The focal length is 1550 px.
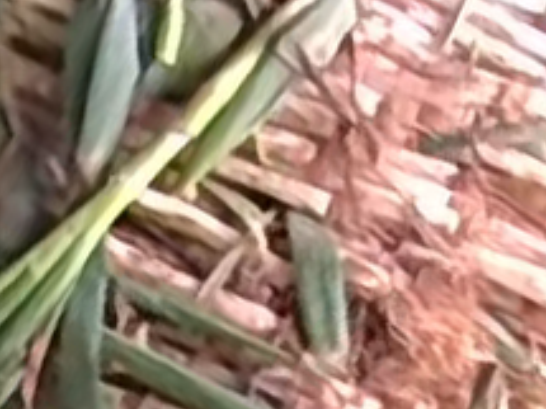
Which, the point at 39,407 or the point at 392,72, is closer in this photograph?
the point at 39,407

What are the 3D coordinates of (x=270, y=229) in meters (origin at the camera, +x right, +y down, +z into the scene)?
(-0.002, 0.020, 1.247)

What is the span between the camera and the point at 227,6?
1305mm

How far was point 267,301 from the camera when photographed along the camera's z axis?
3.934 feet

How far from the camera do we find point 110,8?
128.4 centimetres

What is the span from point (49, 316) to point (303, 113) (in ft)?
0.877

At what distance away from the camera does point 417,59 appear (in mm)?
1336

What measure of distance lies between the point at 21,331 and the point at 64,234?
8.1cm

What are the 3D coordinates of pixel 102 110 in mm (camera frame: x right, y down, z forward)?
(-141, -78, 1283)

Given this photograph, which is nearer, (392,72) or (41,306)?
(41,306)

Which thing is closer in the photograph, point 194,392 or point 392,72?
point 194,392

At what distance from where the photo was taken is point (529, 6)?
1.367 meters

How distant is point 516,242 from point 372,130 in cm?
15.0

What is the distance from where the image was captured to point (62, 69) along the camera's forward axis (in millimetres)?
1288

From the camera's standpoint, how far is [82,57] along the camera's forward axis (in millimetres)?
1283

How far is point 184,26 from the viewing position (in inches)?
50.51

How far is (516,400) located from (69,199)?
391 mm

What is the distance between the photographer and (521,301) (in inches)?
50.60

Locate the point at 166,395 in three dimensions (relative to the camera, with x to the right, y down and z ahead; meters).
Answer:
(-0.079, 0.140, 1.145)

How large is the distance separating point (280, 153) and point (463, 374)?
233mm

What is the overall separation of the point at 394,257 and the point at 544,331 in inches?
6.90
